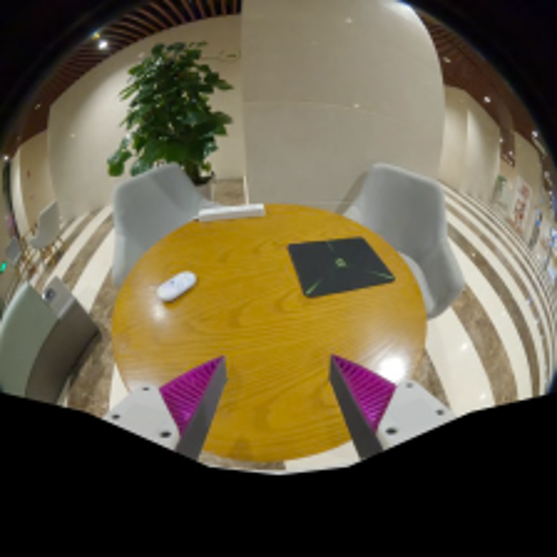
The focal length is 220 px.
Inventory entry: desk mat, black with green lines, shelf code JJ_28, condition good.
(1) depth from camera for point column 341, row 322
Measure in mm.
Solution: 428mm.
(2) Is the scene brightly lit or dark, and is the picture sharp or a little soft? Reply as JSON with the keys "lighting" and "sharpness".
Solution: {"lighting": "brightly lit", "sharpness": "a little soft"}
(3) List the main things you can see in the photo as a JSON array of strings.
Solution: ["table", "chairs", "leafy plant", "black mat", "white mouse", "long white object", "gripper fingers", "striped floor", "wall"]
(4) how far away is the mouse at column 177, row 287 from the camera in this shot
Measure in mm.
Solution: 470mm.
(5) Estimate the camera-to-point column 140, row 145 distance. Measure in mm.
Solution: 1141mm.
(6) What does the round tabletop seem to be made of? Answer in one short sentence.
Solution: It seems to be made of wood.
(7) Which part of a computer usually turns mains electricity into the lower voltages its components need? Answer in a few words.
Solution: The power supply unit
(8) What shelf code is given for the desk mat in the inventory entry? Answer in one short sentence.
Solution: The shelf code for the desk mat is JJ_28.
